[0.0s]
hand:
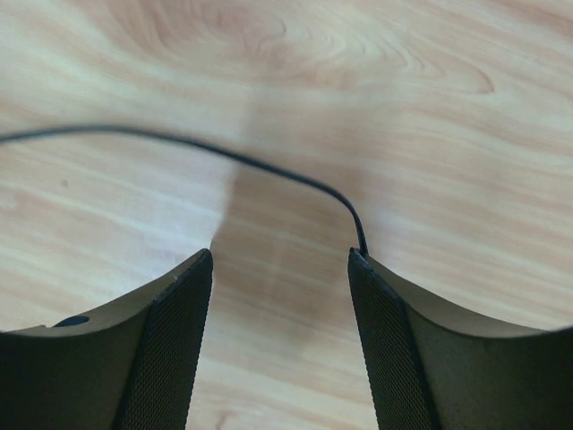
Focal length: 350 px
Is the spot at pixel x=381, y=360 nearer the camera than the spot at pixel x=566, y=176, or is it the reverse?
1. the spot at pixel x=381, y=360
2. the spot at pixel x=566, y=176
1.
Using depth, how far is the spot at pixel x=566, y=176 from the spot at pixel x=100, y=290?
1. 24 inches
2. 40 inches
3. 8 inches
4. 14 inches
3.
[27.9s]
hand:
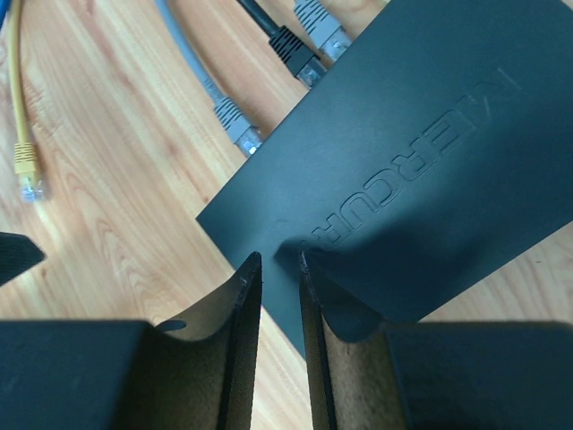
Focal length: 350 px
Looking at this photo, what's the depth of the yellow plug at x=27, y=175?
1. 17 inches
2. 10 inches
2.
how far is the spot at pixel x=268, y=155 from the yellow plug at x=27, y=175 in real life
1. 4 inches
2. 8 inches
2.
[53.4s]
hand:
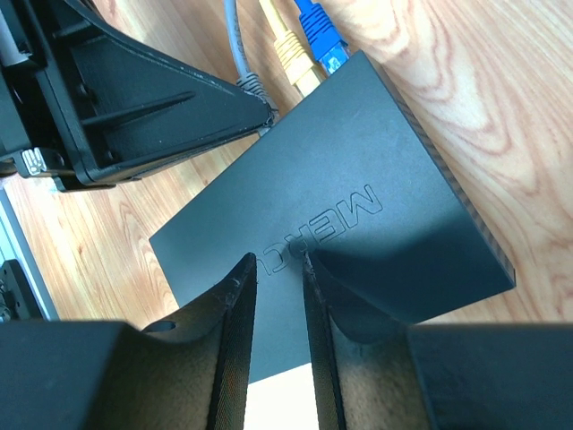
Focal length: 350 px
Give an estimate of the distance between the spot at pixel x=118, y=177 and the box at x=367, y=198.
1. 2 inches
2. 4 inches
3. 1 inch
2.
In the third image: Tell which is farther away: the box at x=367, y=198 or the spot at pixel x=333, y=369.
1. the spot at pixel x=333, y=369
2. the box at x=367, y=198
2.
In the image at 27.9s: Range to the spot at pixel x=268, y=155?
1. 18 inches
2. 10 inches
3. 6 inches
3.
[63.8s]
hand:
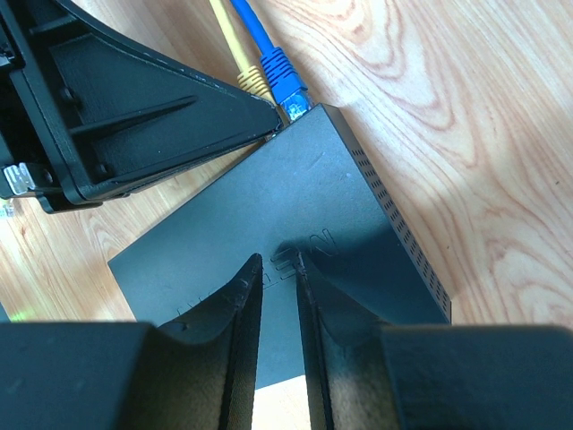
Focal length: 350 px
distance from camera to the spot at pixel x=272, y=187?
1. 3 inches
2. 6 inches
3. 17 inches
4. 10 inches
2.
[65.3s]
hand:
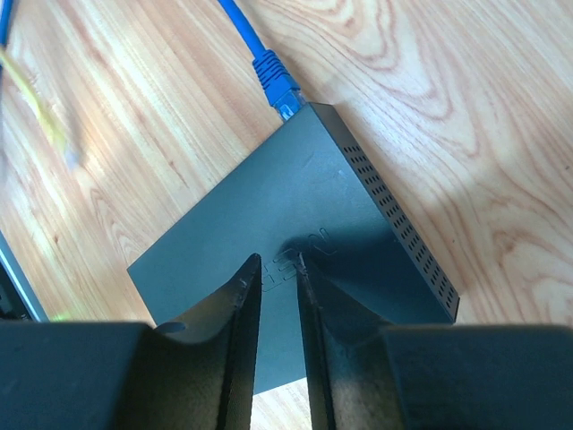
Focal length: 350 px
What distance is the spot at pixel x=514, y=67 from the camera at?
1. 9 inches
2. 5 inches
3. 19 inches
2.
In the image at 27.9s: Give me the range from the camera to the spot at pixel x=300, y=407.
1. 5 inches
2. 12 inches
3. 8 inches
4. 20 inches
3.
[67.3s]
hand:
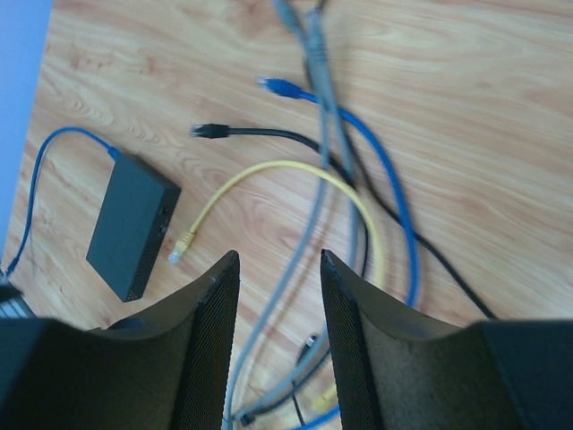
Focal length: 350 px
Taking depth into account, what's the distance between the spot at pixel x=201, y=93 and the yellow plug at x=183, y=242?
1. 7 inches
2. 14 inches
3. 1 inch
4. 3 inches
1.
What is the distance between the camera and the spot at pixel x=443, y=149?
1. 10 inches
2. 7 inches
1.
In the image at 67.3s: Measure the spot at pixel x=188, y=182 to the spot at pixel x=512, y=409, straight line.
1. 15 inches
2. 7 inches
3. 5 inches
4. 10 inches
1.
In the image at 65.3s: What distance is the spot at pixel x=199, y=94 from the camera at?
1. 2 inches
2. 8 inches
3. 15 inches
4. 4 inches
2.
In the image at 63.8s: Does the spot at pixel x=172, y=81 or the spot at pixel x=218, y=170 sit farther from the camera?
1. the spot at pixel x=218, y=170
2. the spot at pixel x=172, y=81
1.
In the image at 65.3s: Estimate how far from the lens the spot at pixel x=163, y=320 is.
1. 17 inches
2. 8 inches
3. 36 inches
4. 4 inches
2.
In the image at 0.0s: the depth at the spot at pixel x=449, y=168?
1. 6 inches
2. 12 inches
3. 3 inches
1.
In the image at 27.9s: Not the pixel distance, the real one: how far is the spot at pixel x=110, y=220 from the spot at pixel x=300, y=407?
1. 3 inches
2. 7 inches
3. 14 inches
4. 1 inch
2.
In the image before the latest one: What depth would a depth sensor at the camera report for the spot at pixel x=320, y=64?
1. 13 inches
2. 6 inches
2.
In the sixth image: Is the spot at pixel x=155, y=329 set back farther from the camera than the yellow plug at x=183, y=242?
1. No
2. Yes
1.
